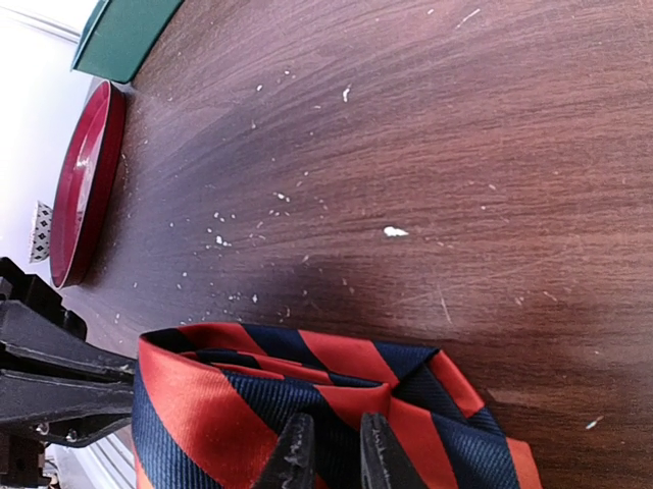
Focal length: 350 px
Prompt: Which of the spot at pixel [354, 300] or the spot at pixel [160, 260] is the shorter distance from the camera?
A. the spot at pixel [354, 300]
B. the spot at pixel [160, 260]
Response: A

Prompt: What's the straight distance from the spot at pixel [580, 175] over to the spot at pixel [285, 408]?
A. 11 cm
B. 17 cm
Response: A

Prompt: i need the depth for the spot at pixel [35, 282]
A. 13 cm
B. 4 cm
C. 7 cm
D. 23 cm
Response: A

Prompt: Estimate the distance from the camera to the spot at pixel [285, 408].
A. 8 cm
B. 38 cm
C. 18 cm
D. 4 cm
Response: A

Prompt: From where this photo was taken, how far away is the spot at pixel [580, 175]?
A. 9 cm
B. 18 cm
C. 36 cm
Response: A

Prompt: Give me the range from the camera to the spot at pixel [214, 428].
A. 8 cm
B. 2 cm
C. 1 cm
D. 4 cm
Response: A

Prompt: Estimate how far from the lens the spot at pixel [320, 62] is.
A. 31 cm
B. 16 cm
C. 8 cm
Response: B

